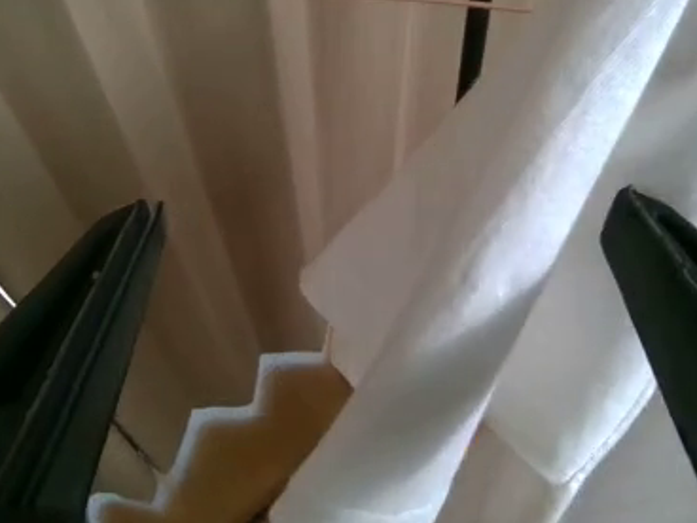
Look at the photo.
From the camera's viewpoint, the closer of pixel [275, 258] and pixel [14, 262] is pixel [14, 262].
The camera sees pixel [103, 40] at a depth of 56 centimetres.
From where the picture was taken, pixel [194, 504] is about 116 centimetres away.
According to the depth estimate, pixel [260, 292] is 106 centimetres from the camera.
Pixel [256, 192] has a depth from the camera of 86 centimetres.
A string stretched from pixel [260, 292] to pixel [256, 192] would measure 25 centimetres.
